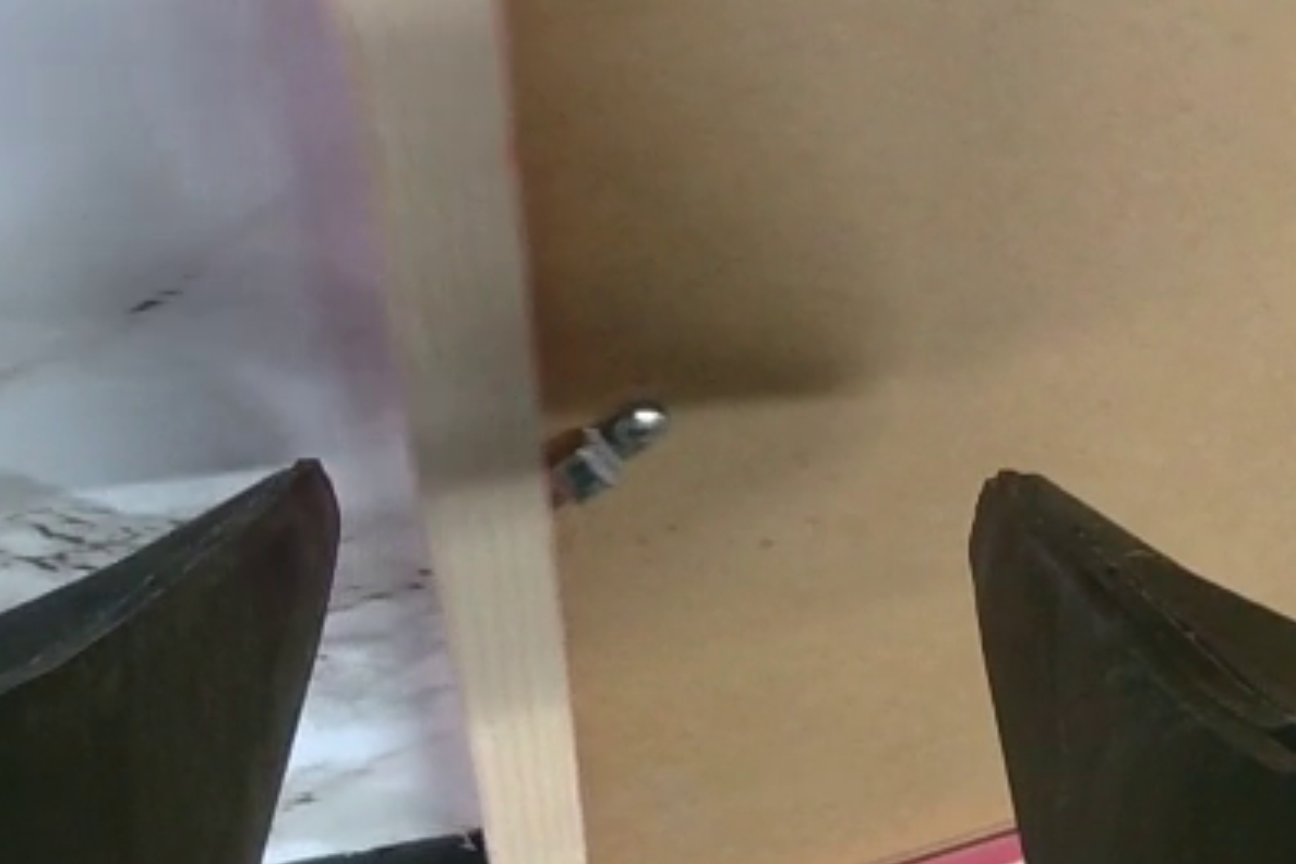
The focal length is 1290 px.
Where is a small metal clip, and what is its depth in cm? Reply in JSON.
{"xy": [587, 459], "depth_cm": 15.9}
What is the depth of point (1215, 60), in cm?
15.7
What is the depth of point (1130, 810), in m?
0.096
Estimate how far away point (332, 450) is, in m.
0.160
